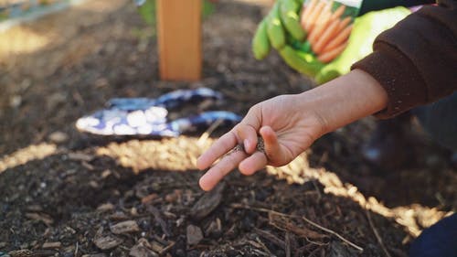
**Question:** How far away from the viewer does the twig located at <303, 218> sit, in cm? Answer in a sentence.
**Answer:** Seen from the camera, the twig located at <303, 218> lies at a depth of 72.1 cm.

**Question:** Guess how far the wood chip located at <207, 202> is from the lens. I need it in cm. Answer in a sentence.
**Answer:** The image puts the wood chip located at <207, 202> at a depth of 73.0 cm.

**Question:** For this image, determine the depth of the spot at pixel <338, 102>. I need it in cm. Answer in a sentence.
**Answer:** The image puts the spot at pixel <338, 102> at a depth of 62.7 cm.

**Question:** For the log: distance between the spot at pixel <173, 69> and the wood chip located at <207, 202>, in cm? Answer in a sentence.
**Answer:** Measured in 3D, the distance from the spot at pixel <173, 69> to the wood chip located at <207, 202> is 37.0 cm.

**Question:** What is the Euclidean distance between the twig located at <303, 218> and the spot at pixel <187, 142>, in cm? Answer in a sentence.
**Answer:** Taking depth into account, the twig located at <303, 218> and the spot at pixel <187, 142> are 21.6 cm apart.

